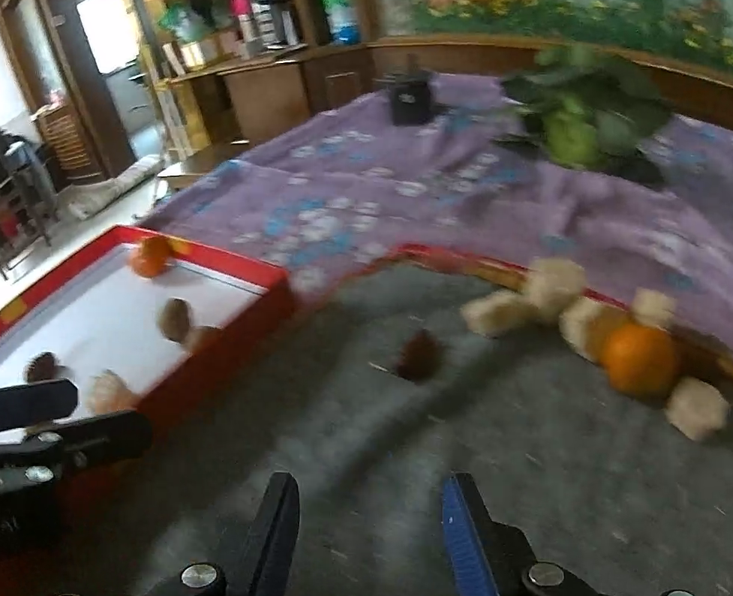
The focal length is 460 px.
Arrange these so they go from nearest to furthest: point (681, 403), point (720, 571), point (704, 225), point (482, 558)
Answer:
point (482, 558) → point (720, 571) → point (681, 403) → point (704, 225)

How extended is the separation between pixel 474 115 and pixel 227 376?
44.4cm

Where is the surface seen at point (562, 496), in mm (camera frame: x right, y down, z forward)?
(79, 77, 161)

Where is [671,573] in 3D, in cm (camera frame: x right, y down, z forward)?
(11.7, 9.8, 12.3)

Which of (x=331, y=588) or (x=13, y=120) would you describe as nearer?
(x=331, y=588)

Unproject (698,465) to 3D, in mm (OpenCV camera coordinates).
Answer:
(146, 66, 154)

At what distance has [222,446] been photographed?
20.7 cm

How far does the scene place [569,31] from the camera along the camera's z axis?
1.043m

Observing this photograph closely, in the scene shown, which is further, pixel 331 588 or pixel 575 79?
pixel 575 79

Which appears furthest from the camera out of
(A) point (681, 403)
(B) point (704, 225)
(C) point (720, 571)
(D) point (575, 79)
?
(D) point (575, 79)

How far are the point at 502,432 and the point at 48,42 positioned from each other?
4.117 meters

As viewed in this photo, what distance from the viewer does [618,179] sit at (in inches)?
12.93

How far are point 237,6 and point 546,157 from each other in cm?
186.3

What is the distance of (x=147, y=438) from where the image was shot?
15.6 centimetres

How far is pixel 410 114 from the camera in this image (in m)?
0.525

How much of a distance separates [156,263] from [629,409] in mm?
338

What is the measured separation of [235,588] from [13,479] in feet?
0.221

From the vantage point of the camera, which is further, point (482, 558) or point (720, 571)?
point (720, 571)

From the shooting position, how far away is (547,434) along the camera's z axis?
18.4 cm

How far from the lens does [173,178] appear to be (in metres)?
1.534

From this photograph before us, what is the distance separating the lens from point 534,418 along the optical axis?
0.628ft

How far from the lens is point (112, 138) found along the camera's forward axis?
322.9 centimetres

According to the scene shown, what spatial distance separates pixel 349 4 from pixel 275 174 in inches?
46.94
